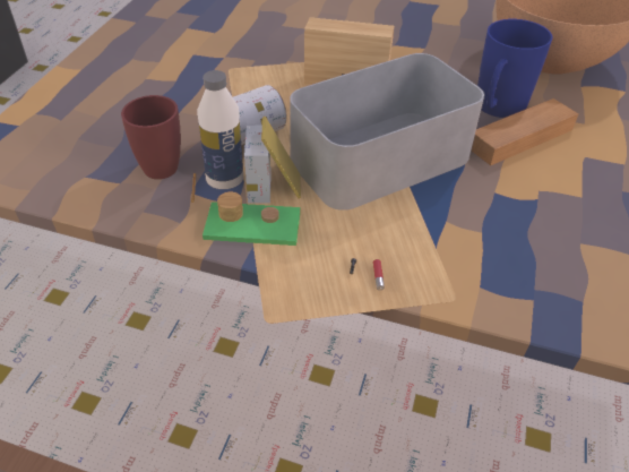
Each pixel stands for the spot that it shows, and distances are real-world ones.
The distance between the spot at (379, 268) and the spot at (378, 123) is 32.5cm.
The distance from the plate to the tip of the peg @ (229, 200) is 2.6cm.
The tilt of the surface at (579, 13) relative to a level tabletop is 57 degrees.
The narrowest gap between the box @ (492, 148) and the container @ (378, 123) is 0.6cm.
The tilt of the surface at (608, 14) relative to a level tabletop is 65 degrees.
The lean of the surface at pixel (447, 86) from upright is 0 degrees.
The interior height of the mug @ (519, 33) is 12.7cm.
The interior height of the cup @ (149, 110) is 10.4cm.
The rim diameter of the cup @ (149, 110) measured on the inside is 7.3cm.
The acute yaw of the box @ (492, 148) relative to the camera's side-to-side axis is 32 degrees.
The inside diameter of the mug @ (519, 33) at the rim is 9.3cm.
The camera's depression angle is 46 degrees.
